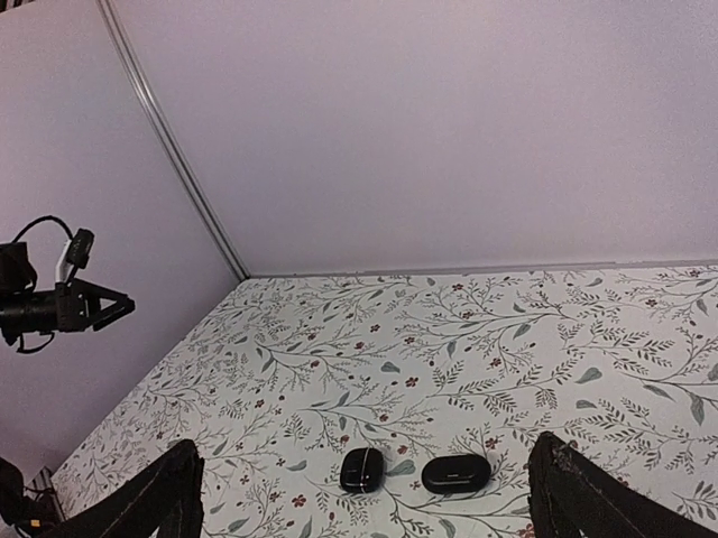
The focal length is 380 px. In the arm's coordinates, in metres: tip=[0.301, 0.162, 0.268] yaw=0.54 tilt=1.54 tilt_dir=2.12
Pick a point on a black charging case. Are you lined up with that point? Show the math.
Black charging case: at (465, 473)
Spot straight below the gripper: below the image
Error right in the image ≈ 0.004 m
Error up in the image ≈ 0.125 m
Image right, in the arm's axes = (cos(yaw), sin(yaw)) = (cos(0.54), sin(0.54)) = (0.858, 0.514)
Image up, in the arm's axes = (-sin(yaw), cos(yaw)) = (-0.514, 0.858)
Move = error right · image right + error up · image up = 0.004 · (0.858, 0.514) + 0.125 · (-0.514, 0.858) = (-0.061, 0.109) m
Target = tip + move = (0.301, 0.162) + (-0.061, 0.109) = (0.240, 0.271) m
Distance to move = √((-0.061)² + 0.109²) = 0.125 m
Lined up (within 0.02 m)? 0.125 ≥ 0.02, so no
